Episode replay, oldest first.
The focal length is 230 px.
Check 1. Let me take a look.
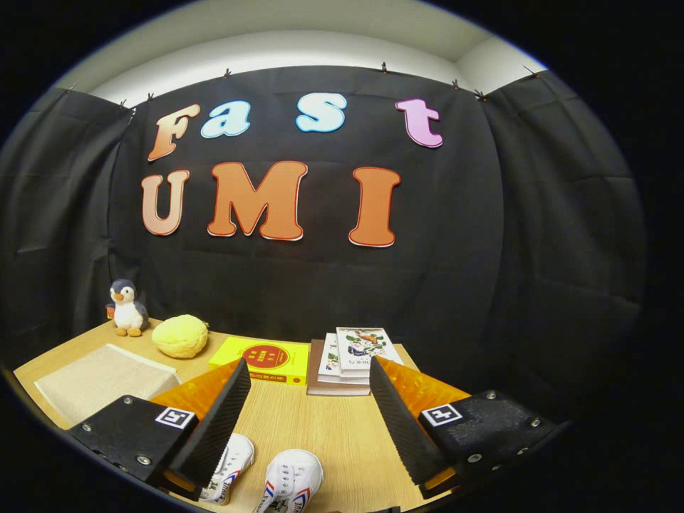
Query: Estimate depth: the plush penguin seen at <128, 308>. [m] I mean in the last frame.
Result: 0.528 metres
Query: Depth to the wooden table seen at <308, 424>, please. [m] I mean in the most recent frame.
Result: 0.338 metres
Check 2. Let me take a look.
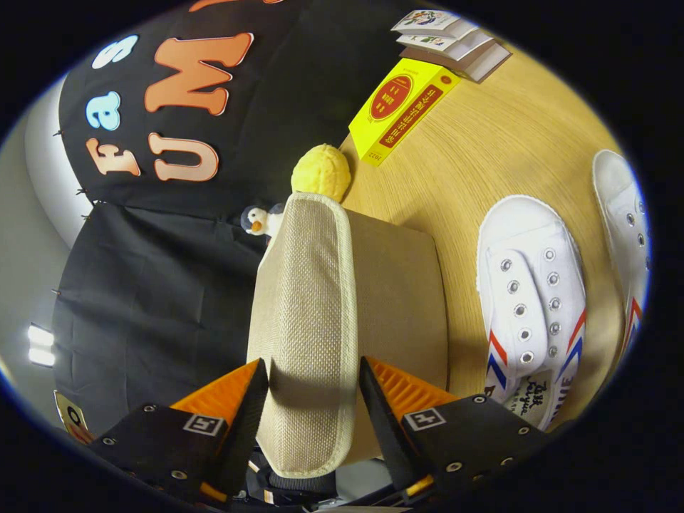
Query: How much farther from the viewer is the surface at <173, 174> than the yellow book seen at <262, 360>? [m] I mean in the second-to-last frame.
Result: 0.223 metres
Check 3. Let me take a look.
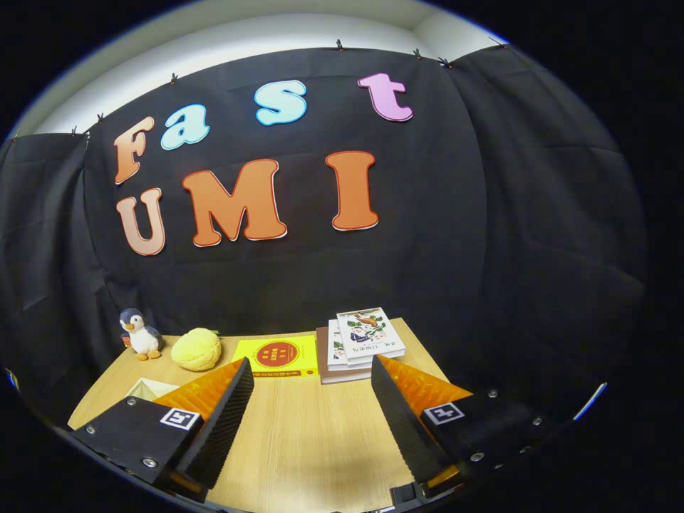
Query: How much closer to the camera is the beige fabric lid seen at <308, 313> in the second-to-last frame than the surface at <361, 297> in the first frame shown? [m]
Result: 0.687 metres
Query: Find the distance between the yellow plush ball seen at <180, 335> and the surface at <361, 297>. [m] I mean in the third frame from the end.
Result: 0.612 metres
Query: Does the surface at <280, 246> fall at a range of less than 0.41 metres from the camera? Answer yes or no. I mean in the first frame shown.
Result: no
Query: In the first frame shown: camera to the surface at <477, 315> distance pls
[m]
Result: 0.843 metres
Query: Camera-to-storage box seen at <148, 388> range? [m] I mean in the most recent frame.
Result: 0.299 metres
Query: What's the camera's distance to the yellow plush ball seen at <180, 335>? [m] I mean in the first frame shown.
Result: 0.490 metres
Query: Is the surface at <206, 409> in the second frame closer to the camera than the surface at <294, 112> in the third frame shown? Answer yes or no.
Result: yes
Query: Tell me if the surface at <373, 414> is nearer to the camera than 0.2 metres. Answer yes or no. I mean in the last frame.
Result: no
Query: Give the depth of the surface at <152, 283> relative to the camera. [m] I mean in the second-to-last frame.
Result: 0.852 metres
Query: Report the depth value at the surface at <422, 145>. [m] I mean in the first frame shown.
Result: 0.791 metres
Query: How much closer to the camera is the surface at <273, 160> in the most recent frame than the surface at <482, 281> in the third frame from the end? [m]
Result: 0.117 metres
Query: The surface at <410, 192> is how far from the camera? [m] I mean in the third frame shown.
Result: 0.801 metres
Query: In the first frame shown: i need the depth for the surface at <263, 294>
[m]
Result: 0.804 metres
